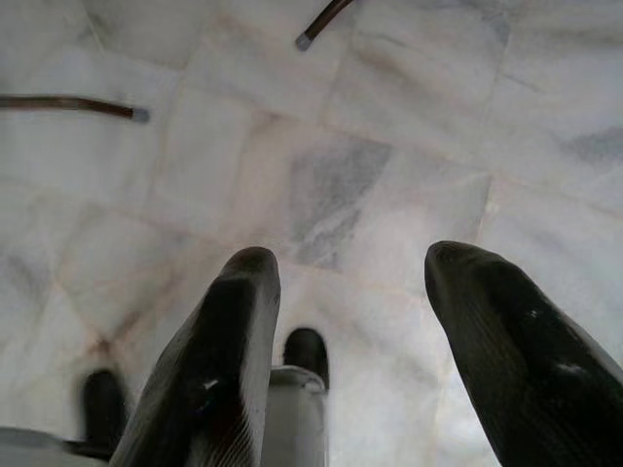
In this image, the depth of the spot at (29, 317) is roughly 0.664 m.
The spot at (144, 165) appears at a camera distance of 0.711 m.
distance from the spot at (31, 88) to the spot at (163, 248) is roughly 0.488 m
